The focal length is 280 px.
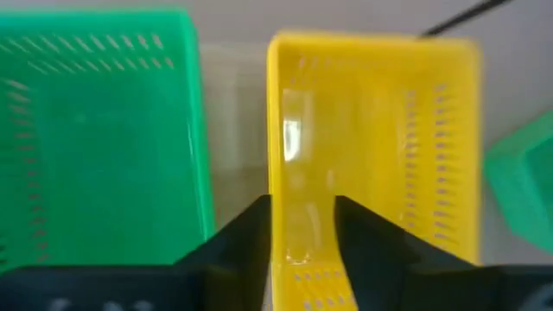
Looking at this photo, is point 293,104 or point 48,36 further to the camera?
point 293,104

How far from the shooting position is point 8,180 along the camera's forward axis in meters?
0.153

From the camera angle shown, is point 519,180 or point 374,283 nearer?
point 374,283

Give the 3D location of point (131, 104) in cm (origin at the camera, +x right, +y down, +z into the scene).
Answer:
(-9.6, -3.5, 18.1)

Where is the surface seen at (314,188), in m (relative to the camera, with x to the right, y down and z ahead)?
(0.027, 0.023, 0.209)

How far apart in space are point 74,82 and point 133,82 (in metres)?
0.035

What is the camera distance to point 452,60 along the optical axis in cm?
15.5

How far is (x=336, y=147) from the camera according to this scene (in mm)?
207

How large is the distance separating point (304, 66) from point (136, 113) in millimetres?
112

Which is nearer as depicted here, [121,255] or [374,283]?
[374,283]

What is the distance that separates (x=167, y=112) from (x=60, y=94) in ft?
0.212

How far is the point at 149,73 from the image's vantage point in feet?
0.588

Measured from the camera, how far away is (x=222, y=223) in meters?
0.205

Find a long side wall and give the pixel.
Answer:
(278,130)

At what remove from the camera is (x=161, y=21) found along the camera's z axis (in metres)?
0.125

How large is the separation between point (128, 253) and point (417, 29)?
0.982ft

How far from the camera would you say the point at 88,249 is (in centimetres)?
18.0

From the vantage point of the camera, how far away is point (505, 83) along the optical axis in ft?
0.895
